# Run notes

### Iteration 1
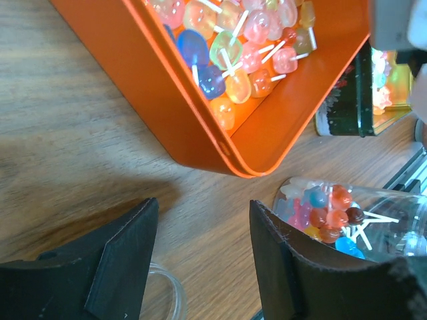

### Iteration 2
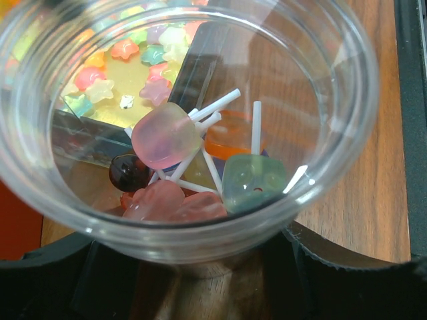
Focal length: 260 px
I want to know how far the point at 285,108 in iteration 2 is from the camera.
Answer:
18.5 cm.
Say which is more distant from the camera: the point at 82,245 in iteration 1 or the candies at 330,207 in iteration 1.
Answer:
Looks like the candies at 330,207 in iteration 1.

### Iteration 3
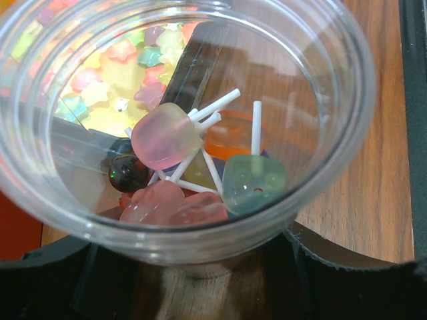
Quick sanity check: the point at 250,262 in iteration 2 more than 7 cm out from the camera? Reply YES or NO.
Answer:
YES
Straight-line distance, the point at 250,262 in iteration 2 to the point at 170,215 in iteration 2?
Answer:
Around 7.9 cm, point to point.
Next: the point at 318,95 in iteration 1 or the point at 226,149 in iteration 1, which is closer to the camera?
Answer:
The point at 226,149 in iteration 1 is nearer.
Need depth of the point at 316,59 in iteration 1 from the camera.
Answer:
It's 20.7 cm away.
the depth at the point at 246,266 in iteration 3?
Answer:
13.9 cm.
